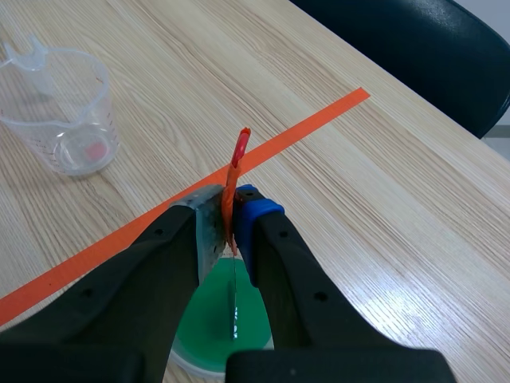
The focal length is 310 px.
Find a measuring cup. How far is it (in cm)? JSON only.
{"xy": [56, 103], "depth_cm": 34.6}
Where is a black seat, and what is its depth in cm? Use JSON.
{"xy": [438, 48], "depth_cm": 43.8}
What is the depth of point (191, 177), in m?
0.323
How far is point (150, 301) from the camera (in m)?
0.078
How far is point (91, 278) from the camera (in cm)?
6.9
